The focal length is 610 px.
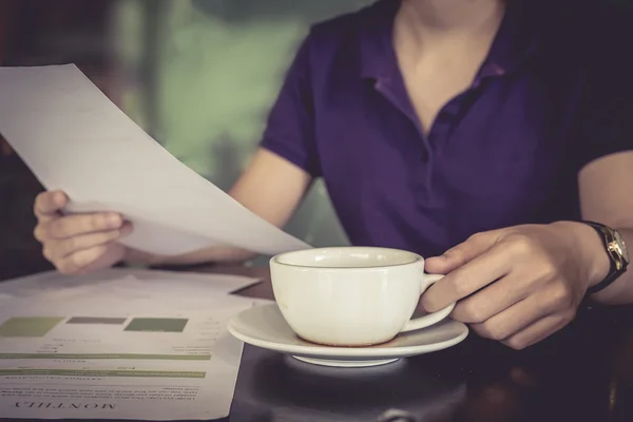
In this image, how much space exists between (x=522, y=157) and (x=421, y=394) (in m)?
0.50

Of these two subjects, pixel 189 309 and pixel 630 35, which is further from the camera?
pixel 630 35

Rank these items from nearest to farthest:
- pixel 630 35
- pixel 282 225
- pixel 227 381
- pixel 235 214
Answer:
pixel 227 381, pixel 235 214, pixel 630 35, pixel 282 225

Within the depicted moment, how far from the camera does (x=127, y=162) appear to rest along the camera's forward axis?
51 cm

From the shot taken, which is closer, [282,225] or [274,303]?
[274,303]

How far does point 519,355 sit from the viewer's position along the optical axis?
43 cm

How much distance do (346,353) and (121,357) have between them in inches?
6.4

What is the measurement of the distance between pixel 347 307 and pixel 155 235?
1.16ft

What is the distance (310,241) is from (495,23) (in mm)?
703

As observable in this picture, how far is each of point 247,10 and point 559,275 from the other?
3.63 feet

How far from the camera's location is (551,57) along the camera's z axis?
788mm

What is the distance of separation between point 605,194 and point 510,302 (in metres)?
0.33

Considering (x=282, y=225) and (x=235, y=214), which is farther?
(x=282, y=225)

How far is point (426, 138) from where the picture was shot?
2.61 feet

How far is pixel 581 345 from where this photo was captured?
457mm

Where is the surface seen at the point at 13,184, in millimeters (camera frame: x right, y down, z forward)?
(-526, -47, 1058)

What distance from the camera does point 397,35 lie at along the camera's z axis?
91 centimetres

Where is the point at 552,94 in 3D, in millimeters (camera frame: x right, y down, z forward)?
(302, -149, 779)

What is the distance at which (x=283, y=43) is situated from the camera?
1.38m

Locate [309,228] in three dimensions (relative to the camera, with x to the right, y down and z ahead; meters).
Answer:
(-0.02, 0.04, 1.40)

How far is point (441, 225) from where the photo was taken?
0.82 m

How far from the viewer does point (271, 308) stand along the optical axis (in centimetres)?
50

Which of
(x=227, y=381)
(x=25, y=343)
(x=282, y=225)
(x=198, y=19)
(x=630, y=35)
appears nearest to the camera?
(x=227, y=381)
